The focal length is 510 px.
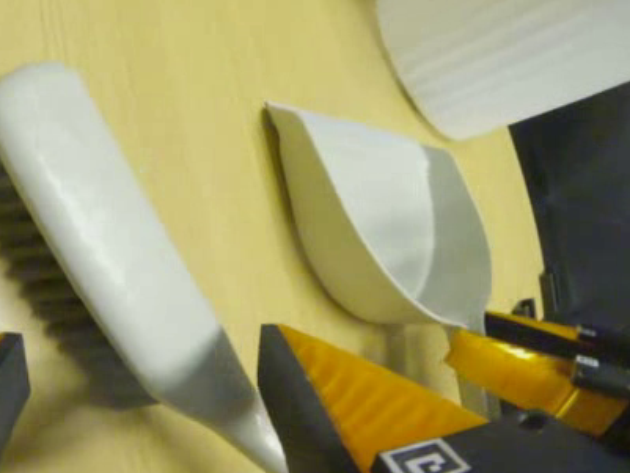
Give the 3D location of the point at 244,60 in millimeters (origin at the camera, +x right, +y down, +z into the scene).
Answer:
(-42, -126, 299)

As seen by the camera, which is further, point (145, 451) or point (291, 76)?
point (291, 76)

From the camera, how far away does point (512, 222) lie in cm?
73.8

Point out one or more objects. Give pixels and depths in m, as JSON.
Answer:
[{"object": "dustpan", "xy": [384, 220], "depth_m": 0.386}, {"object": "small white plastic broom", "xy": [109, 244], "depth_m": 0.146}]

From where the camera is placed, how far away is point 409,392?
128 millimetres

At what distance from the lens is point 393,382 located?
0.134m

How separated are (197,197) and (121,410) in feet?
0.400

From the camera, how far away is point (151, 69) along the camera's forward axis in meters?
0.234

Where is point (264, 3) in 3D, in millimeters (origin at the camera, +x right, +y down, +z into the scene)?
(-29, -193, 336)

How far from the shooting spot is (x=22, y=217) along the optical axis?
0.167 meters

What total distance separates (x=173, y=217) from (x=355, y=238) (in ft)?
0.314

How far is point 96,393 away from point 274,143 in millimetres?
193

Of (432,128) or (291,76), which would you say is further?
(432,128)

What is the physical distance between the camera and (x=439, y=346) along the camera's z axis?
443 mm

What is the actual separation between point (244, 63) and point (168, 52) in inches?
2.47

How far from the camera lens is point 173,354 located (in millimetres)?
160

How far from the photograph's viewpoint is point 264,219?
28.1 cm

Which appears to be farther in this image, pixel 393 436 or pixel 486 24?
pixel 486 24
